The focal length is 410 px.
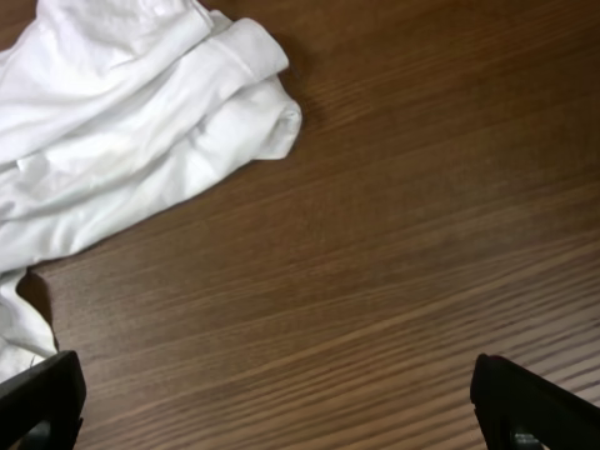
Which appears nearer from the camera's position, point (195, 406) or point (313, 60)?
point (195, 406)

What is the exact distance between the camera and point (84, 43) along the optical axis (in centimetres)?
24.3

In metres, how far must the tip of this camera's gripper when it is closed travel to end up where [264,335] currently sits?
0.15

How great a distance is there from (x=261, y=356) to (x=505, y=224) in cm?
16.4

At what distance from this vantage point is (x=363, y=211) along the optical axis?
247 millimetres

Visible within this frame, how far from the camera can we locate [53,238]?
0.25 metres

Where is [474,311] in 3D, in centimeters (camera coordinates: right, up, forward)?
(10.1, -5.1, 23.9)

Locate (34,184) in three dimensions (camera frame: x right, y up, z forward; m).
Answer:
(-0.167, 0.025, 0.247)

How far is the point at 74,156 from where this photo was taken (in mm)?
253

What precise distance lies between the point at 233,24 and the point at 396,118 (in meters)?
0.12

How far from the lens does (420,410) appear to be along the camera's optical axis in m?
0.23

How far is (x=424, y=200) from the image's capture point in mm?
247

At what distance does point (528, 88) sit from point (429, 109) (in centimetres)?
6.2

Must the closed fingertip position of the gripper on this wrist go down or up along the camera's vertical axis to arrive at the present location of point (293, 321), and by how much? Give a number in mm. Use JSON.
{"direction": "down", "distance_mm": 23}

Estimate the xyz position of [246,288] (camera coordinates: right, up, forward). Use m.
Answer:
(-0.032, -0.038, 0.245)

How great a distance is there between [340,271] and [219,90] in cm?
13.3

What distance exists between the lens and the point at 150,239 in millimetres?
250

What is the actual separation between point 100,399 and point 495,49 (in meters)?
0.33

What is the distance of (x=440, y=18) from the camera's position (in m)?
0.26

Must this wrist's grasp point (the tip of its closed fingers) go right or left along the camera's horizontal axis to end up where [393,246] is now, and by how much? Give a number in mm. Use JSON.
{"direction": "right", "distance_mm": 59}

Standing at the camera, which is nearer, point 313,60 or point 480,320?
point 480,320

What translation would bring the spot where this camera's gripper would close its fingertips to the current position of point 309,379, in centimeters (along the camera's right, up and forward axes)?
(0.9, -5.6, 14.3)

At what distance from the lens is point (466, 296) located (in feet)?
0.79

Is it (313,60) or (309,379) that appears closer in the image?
(309,379)
